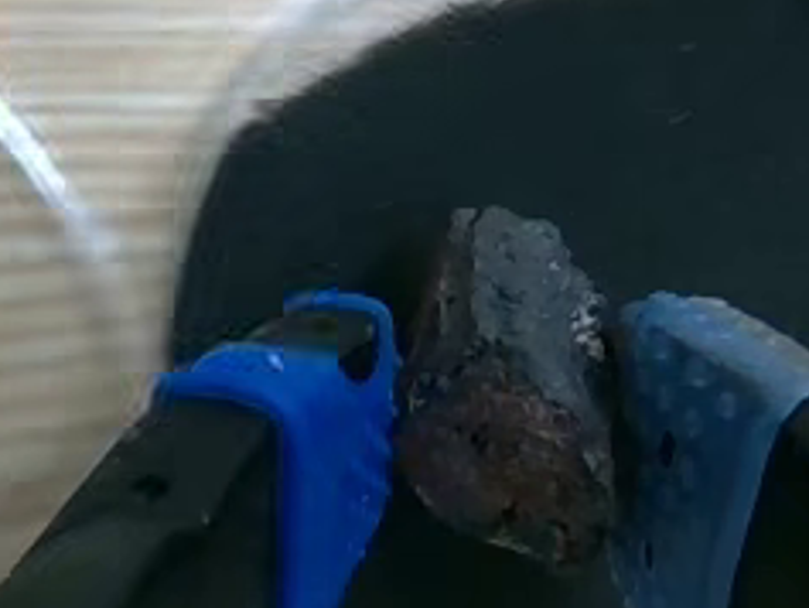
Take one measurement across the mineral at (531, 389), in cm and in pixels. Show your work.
True span ≈ 2.1 cm
Endpoints: (404, 389), (602, 389)
Span in the image = 602 - 404 = 198 px
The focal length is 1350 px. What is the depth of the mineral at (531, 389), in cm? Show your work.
Depth = focal length × true span / span in the image = 1350 × 2.1 / 198 = 14.3 cm
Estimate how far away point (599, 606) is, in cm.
14.0
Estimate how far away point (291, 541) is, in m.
0.125
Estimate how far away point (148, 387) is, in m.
0.128
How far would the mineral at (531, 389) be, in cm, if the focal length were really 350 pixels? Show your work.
Depth = focal length × true span / span in the image = 350 × 2.1 / 198 = 3.7 cm
